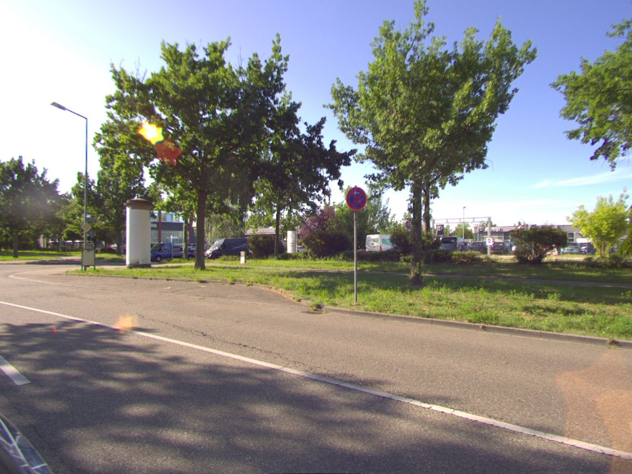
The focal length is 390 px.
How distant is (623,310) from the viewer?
27.3 feet

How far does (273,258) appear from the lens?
29.5 meters

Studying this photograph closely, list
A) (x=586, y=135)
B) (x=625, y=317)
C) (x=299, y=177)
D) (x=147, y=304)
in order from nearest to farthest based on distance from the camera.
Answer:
1. (x=625, y=317)
2. (x=147, y=304)
3. (x=586, y=135)
4. (x=299, y=177)

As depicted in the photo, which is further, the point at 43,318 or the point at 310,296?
the point at 310,296

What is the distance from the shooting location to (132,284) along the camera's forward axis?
16473 millimetres

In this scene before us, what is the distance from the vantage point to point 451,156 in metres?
12.8

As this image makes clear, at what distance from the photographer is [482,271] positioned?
17.9 meters

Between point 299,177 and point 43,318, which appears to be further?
point 299,177

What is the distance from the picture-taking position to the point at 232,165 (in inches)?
650

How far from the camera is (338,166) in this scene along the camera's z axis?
716 inches

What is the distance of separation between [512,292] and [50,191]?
46094mm

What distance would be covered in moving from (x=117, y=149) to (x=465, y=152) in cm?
1330

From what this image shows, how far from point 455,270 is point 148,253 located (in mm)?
17866

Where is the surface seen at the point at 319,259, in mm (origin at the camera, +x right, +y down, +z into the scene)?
(263, 1494, 27318)

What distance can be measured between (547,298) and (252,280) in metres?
10.1

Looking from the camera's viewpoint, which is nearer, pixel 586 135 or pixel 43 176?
pixel 586 135

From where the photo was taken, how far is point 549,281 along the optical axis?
47.6 ft

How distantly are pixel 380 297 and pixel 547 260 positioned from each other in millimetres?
13400

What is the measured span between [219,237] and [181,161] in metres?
38.5

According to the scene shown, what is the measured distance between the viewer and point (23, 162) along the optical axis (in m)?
42.7

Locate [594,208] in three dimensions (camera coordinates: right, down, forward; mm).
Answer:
(18506, -1811, 25954)

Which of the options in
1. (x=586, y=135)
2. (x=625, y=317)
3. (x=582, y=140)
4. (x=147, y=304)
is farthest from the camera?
(x=586, y=135)

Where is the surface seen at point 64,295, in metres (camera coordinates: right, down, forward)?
(-8.13, 1.85, 12.86)
